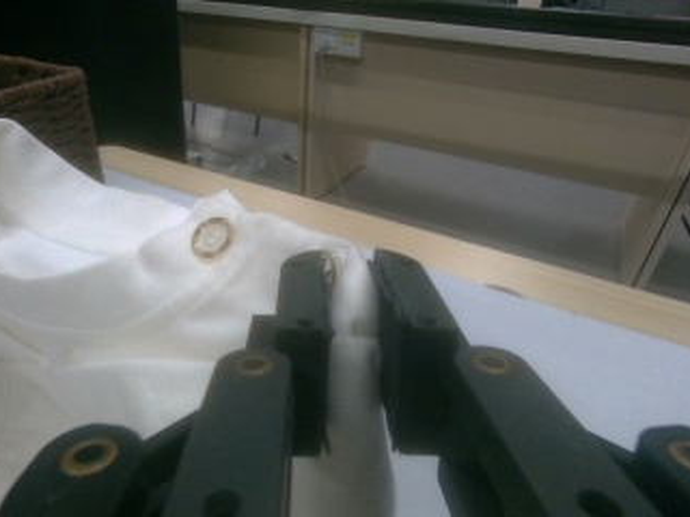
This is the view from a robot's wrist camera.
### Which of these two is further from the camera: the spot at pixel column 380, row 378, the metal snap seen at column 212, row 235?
metal snap seen at column 212, row 235

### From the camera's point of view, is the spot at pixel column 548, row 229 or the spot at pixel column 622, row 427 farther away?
spot at pixel column 548, row 229

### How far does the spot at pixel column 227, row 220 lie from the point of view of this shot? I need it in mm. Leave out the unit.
137

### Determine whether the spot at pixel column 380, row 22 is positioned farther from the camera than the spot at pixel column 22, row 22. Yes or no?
yes

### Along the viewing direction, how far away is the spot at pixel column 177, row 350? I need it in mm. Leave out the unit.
127

